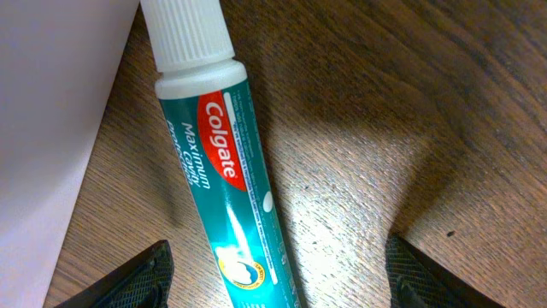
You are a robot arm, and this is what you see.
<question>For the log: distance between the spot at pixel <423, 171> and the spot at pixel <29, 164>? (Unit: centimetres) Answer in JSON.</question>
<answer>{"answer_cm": 10.7}</answer>
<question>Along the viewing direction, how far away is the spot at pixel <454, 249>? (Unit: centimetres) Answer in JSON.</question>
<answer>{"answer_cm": 9.5}</answer>
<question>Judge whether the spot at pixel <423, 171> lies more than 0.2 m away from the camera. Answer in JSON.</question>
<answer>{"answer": false}</answer>
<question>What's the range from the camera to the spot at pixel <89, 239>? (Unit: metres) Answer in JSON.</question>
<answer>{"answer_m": 0.114}</answer>
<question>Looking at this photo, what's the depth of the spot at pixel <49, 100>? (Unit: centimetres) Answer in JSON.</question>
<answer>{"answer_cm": 6.1}</answer>
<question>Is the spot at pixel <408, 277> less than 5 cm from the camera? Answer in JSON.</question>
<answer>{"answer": false}</answer>
